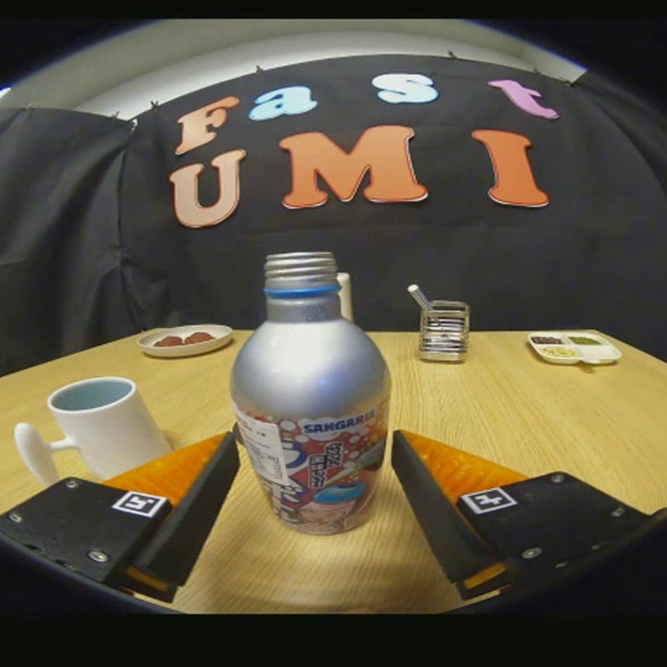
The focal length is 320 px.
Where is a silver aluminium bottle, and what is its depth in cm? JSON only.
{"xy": [311, 404], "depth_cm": 11.6}
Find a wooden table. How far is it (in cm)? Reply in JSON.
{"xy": [549, 414], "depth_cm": 25.9}
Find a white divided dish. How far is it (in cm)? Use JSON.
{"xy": [574, 347], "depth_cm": 40.8}
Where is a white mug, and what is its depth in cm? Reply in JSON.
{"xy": [102, 434], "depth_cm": 18.1}
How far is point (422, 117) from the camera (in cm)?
62.6
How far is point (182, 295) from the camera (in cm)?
104.6
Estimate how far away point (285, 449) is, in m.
0.12
